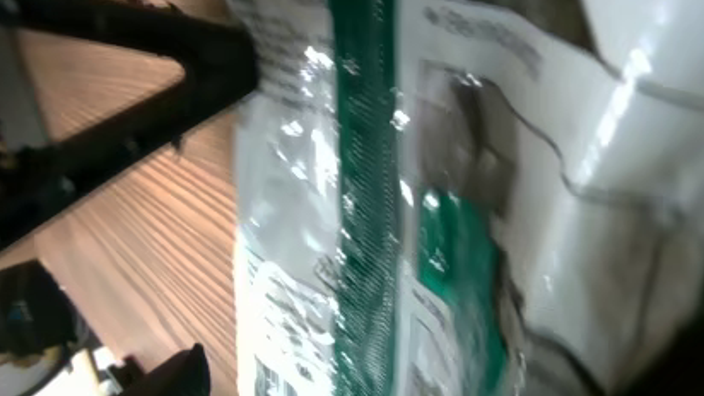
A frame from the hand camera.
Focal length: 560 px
Q1. depth of the point at x=180, y=248
A1. 24.9 centimetres

Q2. The point at x=164, y=226 vs the point at x=330, y=226: is the first one nearer the camera? (Y/N)
A2. N

Q3. From this vantage point, how far off is the point at x=703, y=296?
A3. 6.7 centimetres

Q4. What's the depth of the point at x=48, y=313 in this frame?
A4. 143.2 centimetres

Q5. What's the camera's distance to the point at x=592, y=395?
A5. 7.6 centimetres

Q6. Tell me if the point at x=146, y=116 is nearer to the camera than 6 centimetres. (Y/N)
A6. N

Q7. From the point at x=180, y=248, how far is the point at x=146, y=116?
A7. 13.6 centimetres

